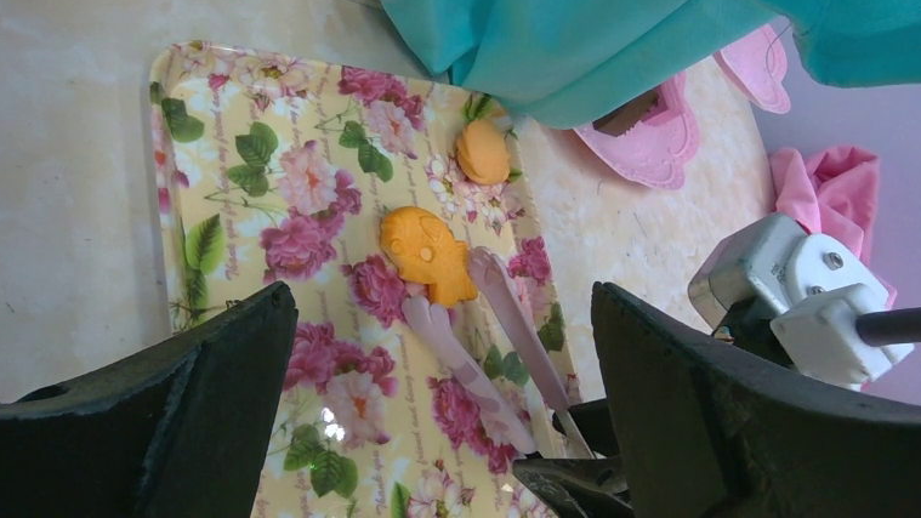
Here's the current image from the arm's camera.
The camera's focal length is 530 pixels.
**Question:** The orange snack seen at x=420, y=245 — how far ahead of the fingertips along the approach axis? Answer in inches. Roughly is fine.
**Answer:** The along-axis distance from the fingertips to the orange snack seen at x=420, y=245 works out to 3 in.

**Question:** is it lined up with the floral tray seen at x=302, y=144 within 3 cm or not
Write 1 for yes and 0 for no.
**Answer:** 0

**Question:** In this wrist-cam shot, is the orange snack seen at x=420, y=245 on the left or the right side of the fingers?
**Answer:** To bring the tool in line with the orange snack seen at x=420, y=245, nudge it left.

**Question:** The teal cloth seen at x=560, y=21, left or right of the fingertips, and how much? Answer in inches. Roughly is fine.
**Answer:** The lateral move that lines the hand up with the teal cloth seen at x=560, y=21 is 2 in right.

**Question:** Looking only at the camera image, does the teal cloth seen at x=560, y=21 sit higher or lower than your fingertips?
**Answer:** In the camera image, the teal cloth seen at x=560, y=21 appears higher than the fingertips.

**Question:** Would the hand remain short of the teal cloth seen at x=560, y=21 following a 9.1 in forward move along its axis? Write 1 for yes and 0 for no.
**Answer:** 0

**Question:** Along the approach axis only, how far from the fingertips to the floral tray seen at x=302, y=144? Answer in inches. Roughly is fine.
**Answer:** Looking down the gripper's axis, the fingertips are behind the floral tray seen at x=302, y=144 by 4 in.

